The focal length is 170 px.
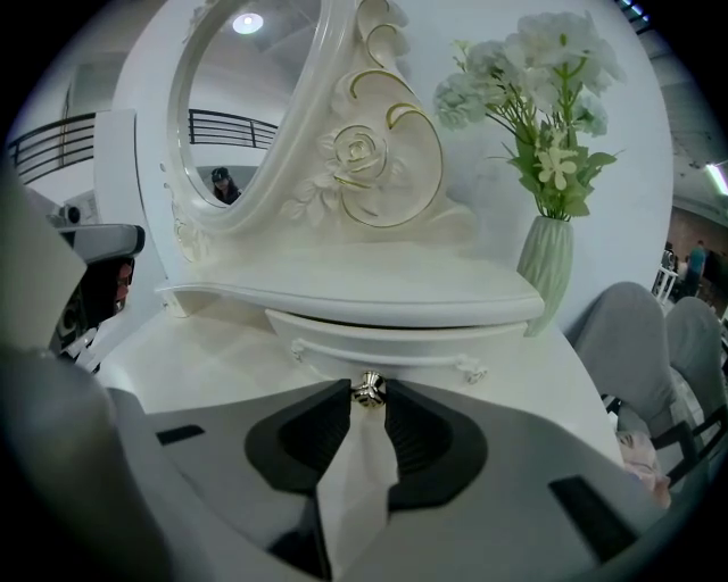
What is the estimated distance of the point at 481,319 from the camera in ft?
0.236

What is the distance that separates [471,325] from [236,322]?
34.1 centimetres

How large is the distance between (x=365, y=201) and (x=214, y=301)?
414 millimetres

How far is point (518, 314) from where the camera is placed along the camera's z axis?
0.228 feet

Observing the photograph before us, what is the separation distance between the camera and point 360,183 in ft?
0.520

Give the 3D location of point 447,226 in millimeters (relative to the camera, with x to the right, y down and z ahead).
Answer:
(85, -69, 165)

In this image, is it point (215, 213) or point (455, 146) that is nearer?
point (455, 146)

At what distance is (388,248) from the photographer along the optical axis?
0.567 feet

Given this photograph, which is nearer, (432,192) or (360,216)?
(432,192)

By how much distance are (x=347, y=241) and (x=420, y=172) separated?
0.115m

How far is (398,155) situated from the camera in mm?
143

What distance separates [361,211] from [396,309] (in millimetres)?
134

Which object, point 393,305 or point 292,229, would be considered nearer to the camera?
point 393,305

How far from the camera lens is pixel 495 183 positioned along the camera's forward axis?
13.1 centimetres

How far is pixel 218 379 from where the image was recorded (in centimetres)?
16.7

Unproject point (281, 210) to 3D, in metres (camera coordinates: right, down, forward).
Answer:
(-0.120, -0.116, 0.216)

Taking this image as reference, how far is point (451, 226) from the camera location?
6.44 inches
